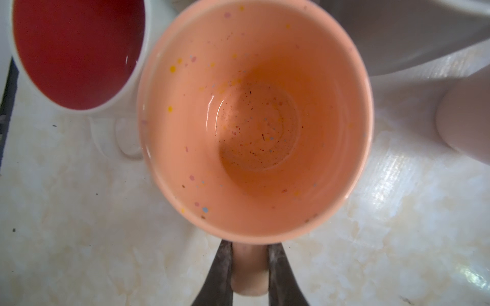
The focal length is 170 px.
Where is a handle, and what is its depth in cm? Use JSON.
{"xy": [102, 125], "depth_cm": 18.0}
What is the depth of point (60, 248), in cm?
20.2
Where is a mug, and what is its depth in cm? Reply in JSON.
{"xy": [256, 97], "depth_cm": 12.4}
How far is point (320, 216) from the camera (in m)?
0.065
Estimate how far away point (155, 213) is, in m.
0.180
